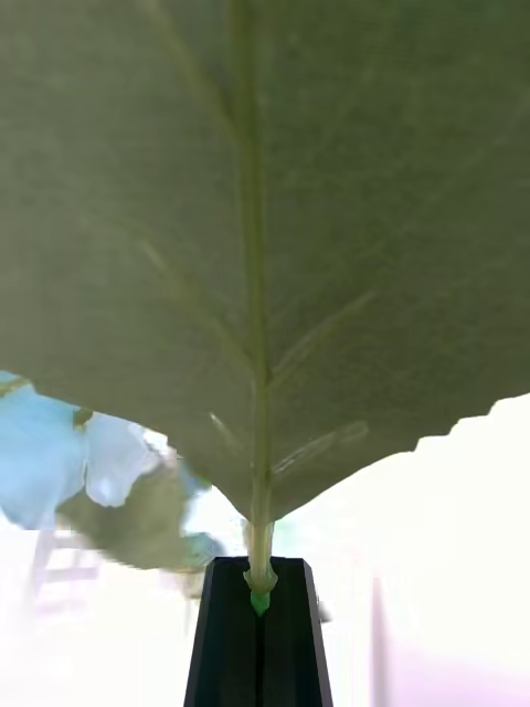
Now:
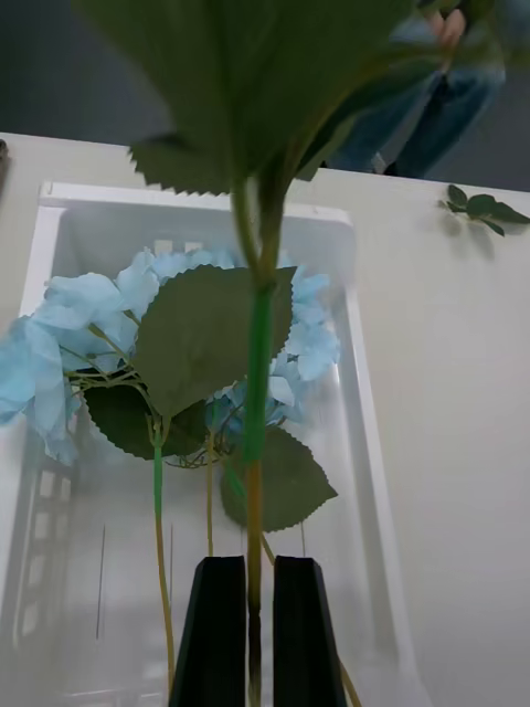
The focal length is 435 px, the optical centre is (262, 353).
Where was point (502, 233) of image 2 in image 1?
out of view
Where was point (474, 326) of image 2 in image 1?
out of view
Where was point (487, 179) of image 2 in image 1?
out of view
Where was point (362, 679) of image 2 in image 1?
out of view
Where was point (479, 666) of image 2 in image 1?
out of view
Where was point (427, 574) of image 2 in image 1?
out of view
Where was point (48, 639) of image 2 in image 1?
out of view
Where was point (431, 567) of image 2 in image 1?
out of view
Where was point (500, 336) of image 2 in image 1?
out of view
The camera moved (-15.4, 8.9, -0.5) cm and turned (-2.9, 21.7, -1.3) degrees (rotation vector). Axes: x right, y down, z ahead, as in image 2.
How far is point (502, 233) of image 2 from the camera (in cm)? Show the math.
Same point in image 1: out of view, so can't triangulate
Estimated depth ≈ 55.7 cm
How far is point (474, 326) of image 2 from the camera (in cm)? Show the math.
Same point in image 1: out of view, so can't triangulate
Estimated depth ≈ 49.6 cm
